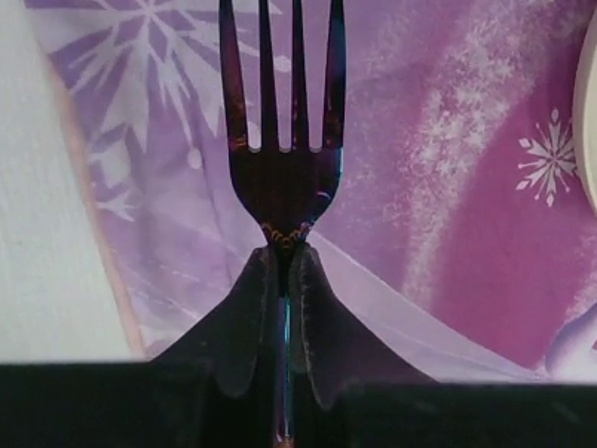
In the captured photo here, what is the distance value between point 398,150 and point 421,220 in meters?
0.04

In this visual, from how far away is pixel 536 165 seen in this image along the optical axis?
10.44 inches

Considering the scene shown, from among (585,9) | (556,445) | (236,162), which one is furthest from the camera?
(585,9)

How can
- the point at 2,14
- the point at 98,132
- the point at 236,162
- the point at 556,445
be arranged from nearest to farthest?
1. the point at 556,445
2. the point at 236,162
3. the point at 2,14
4. the point at 98,132

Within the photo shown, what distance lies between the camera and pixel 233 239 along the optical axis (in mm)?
244

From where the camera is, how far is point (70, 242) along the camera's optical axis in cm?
22.9

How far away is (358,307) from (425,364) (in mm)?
53

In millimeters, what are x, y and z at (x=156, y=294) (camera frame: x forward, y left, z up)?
(246, 60, -30)

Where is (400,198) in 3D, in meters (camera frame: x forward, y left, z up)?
(0.255, -0.044, 0.012)

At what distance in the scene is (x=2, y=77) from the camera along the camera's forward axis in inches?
7.80

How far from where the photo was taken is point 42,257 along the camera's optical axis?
228mm

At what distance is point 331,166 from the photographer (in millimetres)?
136

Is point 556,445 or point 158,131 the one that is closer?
point 556,445

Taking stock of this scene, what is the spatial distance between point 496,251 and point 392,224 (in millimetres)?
59

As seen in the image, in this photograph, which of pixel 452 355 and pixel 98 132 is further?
pixel 452 355

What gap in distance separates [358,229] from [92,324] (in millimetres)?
121

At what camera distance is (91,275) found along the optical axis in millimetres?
236

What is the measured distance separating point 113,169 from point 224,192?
0.146 feet

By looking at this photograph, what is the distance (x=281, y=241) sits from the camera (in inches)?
5.39

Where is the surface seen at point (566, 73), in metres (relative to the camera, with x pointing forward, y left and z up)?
(0.251, -0.117, 0.066)

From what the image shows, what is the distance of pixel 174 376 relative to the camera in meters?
0.04

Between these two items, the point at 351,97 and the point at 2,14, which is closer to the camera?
the point at 2,14
